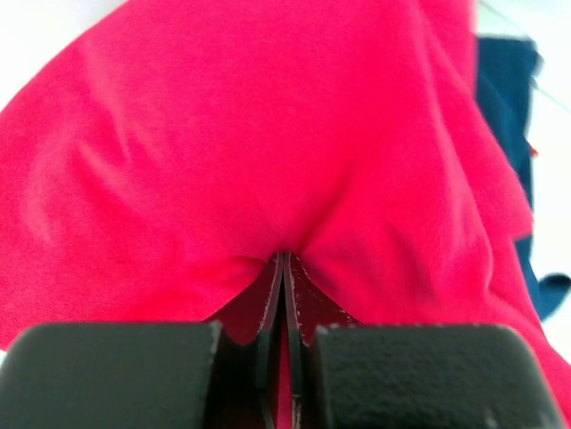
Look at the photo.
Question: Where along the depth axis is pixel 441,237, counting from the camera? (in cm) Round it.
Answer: 13 cm

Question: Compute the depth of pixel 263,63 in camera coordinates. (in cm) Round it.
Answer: 14 cm

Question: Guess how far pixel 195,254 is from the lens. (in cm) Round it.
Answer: 14 cm

